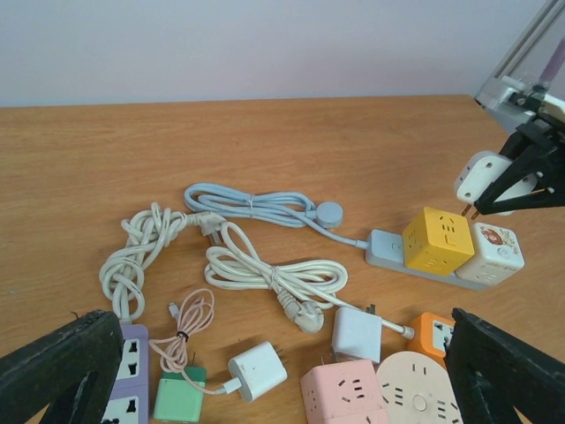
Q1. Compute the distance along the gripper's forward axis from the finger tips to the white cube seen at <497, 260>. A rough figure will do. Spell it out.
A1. Twenty-seven centimetres.

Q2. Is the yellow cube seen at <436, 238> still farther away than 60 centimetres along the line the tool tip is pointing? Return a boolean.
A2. False

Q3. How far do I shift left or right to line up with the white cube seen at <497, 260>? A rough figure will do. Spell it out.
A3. Right twenty-five centimetres.

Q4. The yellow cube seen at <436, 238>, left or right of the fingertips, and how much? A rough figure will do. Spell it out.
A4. Right eighteen centimetres.

